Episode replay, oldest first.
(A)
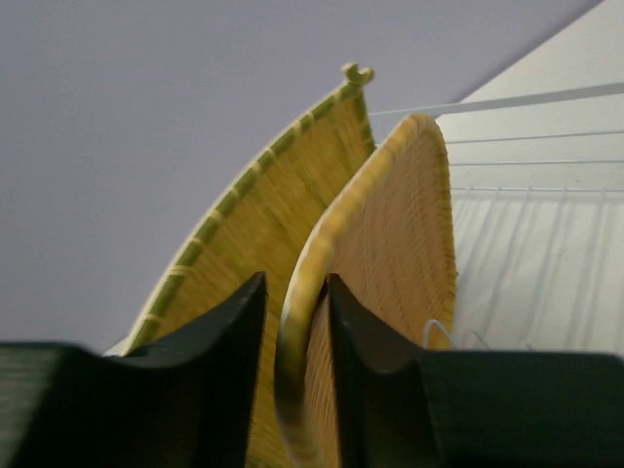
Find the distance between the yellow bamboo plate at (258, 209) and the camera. Roughly 19.9cm.
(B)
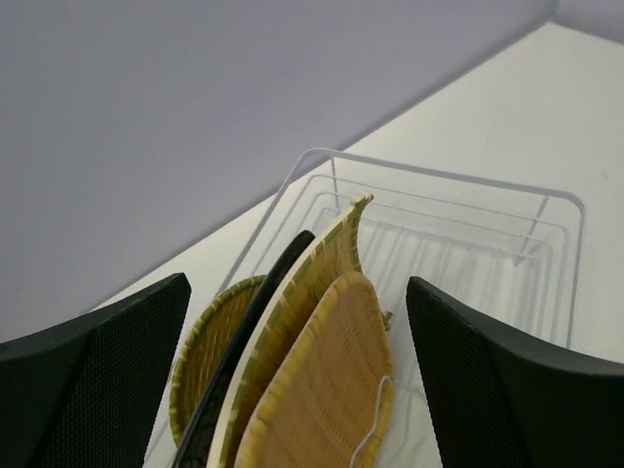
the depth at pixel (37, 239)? It's about 43.8cm away.
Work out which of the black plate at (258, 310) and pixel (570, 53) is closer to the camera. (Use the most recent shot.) The black plate at (258, 310) sits closer.
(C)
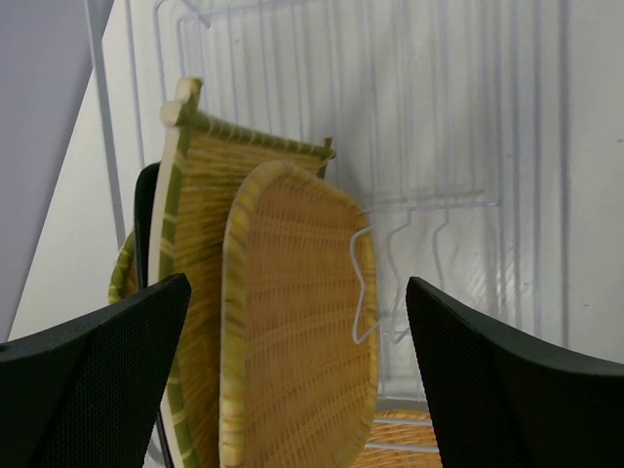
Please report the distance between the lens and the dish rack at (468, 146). I'd estimate 32.4cm.
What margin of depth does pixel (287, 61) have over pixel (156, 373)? Roughly 23.0cm.
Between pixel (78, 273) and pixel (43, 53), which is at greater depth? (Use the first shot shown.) That would be pixel (78, 273).
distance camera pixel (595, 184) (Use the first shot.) 38.4cm from the camera.
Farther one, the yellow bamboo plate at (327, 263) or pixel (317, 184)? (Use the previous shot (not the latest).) Pixel (317, 184), I'd say.
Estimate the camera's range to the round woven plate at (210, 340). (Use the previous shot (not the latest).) 28.5cm, roughly.
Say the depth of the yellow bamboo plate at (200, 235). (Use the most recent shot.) I'd say 16.7cm.
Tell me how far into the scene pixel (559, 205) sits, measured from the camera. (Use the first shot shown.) It's about 38.4cm away.
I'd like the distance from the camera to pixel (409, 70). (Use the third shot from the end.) I'd say 54.7cm.
